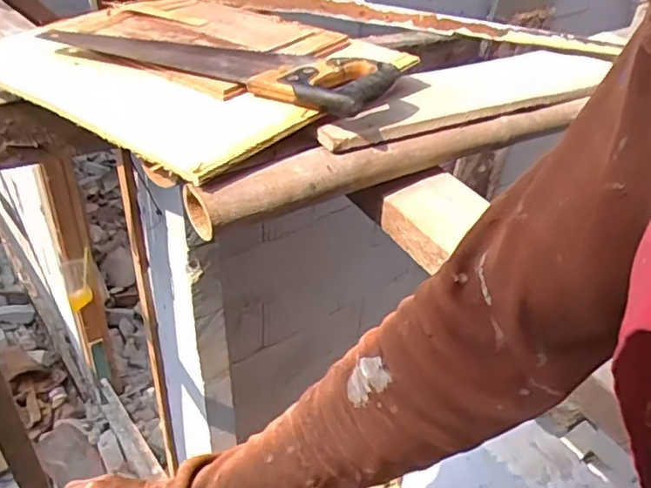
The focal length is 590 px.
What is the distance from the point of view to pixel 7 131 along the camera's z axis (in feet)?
2.975

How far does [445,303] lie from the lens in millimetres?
327

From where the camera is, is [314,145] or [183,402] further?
[183,402]

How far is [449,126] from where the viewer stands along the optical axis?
2.426 ft

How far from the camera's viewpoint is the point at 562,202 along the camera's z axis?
0.890 ft

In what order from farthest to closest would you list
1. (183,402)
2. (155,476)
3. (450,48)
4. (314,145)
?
(155,476) > (183,402) > (450,48) > (314,145)

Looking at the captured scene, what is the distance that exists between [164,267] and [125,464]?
5.329ft

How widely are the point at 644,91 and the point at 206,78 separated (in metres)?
0.539

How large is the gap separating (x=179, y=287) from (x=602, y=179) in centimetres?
110.7

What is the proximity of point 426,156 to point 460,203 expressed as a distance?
7.9 centimetres

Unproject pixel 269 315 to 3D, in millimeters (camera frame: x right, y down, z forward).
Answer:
(-159, 203, 1688)

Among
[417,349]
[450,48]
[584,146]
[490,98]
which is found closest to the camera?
[584,146]

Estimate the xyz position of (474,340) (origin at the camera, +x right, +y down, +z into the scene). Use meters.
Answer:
(0.082, 0.053, 0.324)

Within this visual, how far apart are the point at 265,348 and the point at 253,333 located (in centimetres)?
9.3

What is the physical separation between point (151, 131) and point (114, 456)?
7.048 ft

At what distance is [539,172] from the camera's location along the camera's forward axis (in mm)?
291

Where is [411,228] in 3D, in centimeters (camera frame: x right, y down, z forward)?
(10.0, -1.8, 68.5)

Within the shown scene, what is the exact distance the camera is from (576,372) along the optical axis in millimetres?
321

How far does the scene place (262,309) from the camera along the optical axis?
165.0cm

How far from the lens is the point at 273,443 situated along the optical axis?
366mm

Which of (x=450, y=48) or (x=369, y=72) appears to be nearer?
(x=369, y=72)

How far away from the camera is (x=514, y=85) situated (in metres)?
1.007

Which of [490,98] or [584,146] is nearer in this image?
[584,146]
